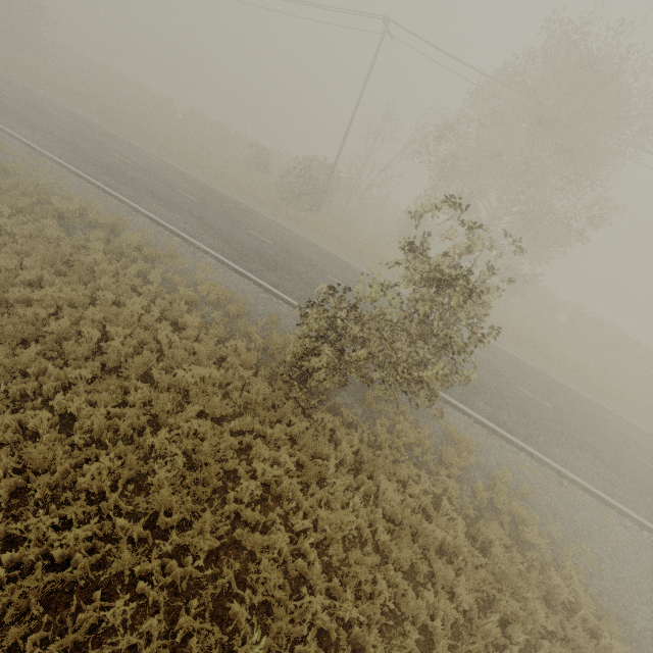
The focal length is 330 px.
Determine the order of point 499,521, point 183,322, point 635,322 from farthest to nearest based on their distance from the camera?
point 635,322
point 183,322
point 499,521

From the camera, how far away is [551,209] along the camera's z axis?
61.0 feet

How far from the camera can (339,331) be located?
8117 millimetres

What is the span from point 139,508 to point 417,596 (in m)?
5.69

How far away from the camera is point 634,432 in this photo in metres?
14.9

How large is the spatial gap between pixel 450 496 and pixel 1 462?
370 inches

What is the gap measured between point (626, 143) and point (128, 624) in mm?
25867

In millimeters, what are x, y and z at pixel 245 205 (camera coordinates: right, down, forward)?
(-5128, -7643, 20641)

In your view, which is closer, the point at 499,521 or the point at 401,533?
the point at 401,533

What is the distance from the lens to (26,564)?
193 inches

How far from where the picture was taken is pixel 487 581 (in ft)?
23.1

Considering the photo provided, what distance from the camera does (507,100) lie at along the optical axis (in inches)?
713

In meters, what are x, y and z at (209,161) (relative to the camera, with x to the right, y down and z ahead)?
(-9.48, -13.37, 26.50)

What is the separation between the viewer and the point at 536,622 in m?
6.82

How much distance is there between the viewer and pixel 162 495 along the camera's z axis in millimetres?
5867

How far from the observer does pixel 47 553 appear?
5113 millimetres

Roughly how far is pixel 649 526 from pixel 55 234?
835 inches

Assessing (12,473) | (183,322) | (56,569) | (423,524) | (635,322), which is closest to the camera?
(56,569)

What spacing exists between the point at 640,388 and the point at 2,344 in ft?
94.4

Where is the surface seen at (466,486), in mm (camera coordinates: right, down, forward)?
(3894, 4432, 9062)

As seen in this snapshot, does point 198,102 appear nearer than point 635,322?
No

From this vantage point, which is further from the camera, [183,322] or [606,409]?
[606,409]
